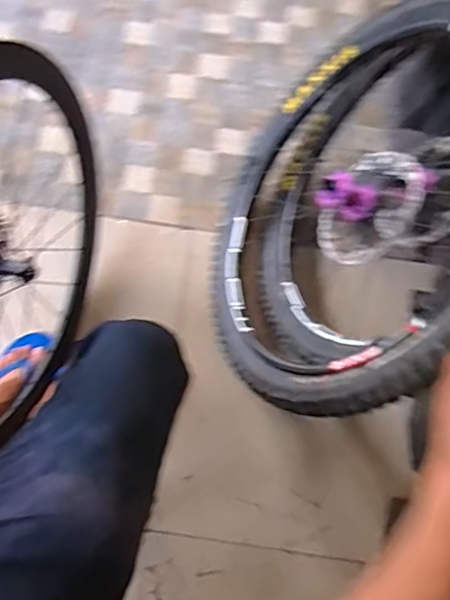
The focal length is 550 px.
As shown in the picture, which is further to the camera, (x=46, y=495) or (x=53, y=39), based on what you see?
(x=53, y=39)

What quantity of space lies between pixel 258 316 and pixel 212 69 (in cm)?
63.2

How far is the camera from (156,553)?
101.3 centimetres

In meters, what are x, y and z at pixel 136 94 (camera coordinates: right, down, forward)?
(-0.207, -0.480, 1.242)

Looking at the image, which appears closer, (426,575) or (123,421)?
(426,575)

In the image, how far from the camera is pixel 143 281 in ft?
3.690

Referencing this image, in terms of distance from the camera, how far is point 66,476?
52.0cm

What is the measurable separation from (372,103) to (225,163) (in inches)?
14.92

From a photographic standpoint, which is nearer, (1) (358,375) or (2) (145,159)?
(1) (358,375)

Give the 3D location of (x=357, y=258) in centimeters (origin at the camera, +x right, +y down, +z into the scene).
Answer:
(20.9, -6.9, 90.9)

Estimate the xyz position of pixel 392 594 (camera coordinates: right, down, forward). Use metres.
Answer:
(0.100, 0.179, 0.363)

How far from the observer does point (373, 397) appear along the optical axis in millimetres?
715

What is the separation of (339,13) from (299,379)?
1.014m

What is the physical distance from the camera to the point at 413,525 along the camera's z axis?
36.7 cm

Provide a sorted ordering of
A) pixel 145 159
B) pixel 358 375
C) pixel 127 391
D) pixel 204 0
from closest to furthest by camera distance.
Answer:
1. pixel 127 391
2. pixel 358 375
3. pixel 145 159
4. pixel 204 0

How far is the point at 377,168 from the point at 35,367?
26.83 inches

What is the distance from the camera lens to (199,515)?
1040mm

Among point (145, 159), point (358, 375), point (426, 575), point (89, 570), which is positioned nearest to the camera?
point (426, 575)

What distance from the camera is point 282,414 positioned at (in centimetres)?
107.9

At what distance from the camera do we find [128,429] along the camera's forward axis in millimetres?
550

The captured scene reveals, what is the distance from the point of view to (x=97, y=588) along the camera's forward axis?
510 mm

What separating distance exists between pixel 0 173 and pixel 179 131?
0.407 m

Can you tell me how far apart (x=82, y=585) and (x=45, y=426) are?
0.476 ft
